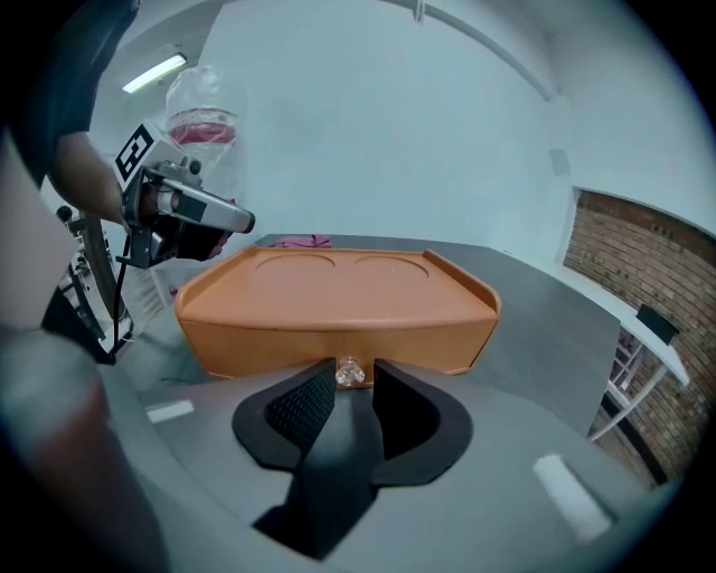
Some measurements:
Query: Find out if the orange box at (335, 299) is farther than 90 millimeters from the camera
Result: yep
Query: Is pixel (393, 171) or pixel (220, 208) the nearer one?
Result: pixel (220, 208)
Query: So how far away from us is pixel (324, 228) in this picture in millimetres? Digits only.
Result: 688
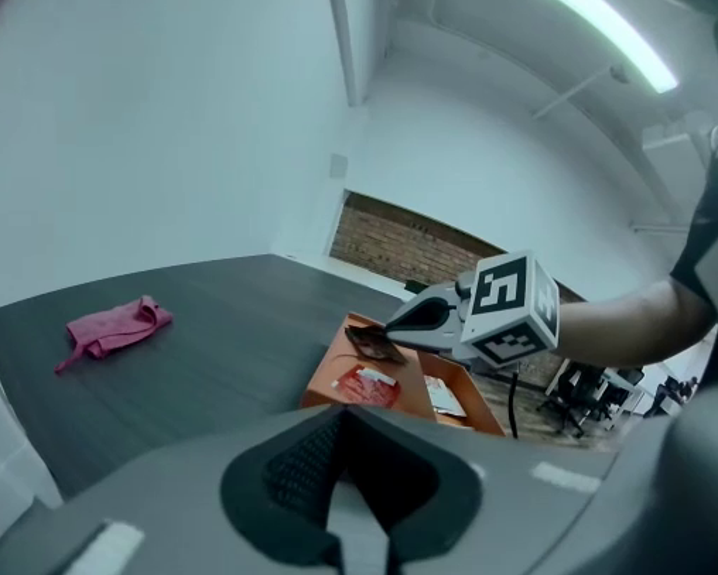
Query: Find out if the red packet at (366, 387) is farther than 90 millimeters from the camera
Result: yep
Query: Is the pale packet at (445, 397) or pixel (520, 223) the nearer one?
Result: pale packet at (445, 397)
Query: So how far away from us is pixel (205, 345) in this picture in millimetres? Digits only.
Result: 264
